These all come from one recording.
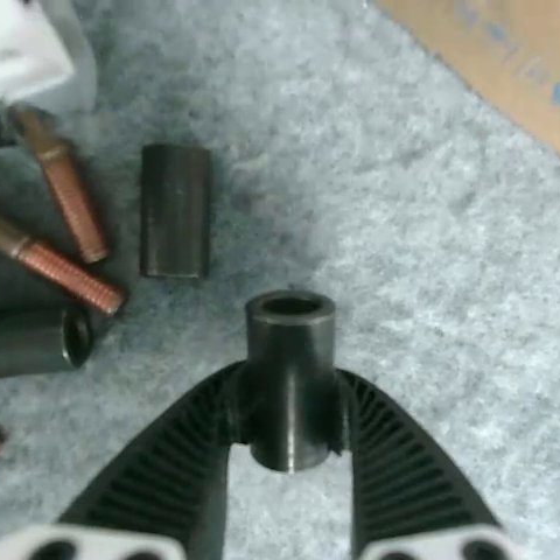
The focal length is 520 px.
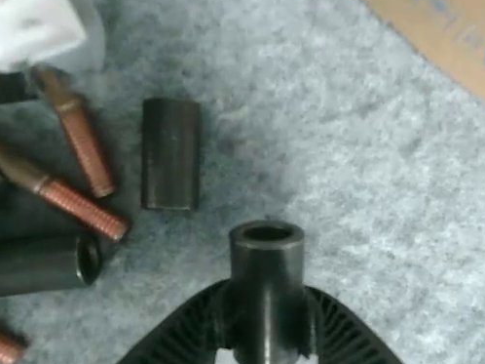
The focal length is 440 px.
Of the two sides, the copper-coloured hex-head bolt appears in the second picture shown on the left.
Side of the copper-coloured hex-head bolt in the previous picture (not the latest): left.
